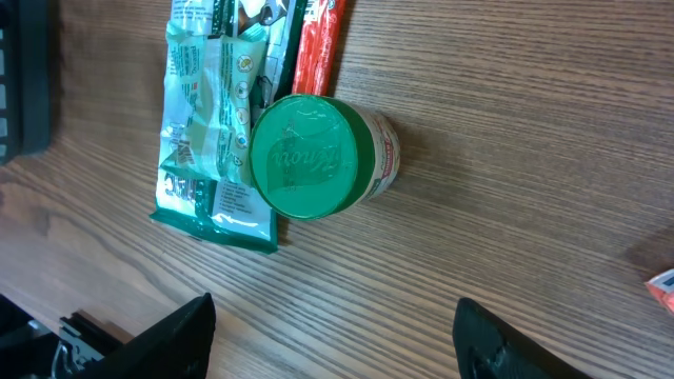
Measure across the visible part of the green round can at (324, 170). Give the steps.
Real size ≈ 5.9 cm
Endpoints: (324, 97), (324, 216)
Apparent size = 216 - 97 = 119 px
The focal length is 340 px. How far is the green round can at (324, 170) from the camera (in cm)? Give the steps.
Distance = focal length * real size / apparent size = 340 * 5.9 / 119 = 16.9 cm
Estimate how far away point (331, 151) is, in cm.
16.9
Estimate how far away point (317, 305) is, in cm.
28.3
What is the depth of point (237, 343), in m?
0.329
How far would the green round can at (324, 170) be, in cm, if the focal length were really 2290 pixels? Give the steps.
Distance = focal length * real size / apparent size = 2290 * 5.9 / 119 = 113.5 cm
